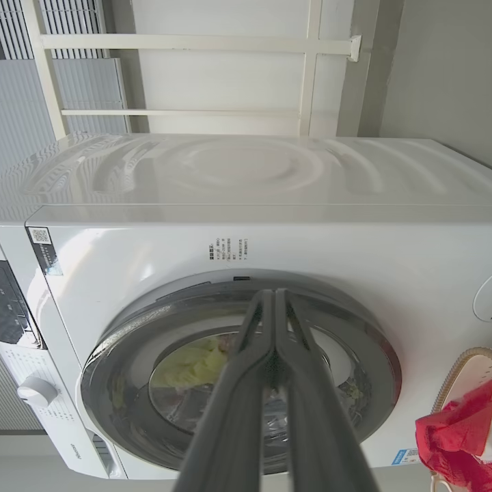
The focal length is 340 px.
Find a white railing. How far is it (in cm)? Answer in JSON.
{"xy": [308, 45], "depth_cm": 97.1}
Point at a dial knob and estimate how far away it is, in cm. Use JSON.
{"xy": [35, 391], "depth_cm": 47.0}
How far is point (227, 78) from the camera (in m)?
1.03
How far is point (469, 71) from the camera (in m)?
0.62
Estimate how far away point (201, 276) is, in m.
0.39
